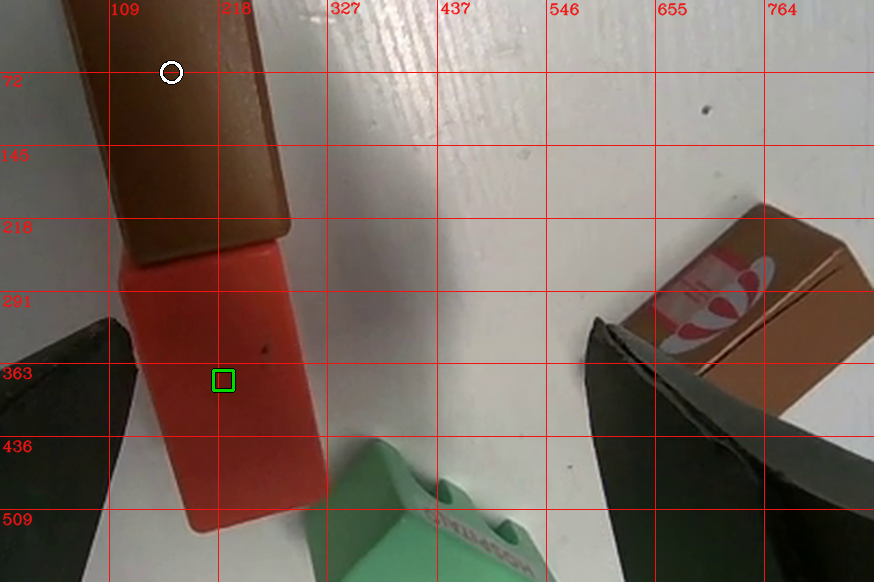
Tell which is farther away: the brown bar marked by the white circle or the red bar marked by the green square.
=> The red bar.
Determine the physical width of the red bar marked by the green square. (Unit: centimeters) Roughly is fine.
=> About 3 cm.
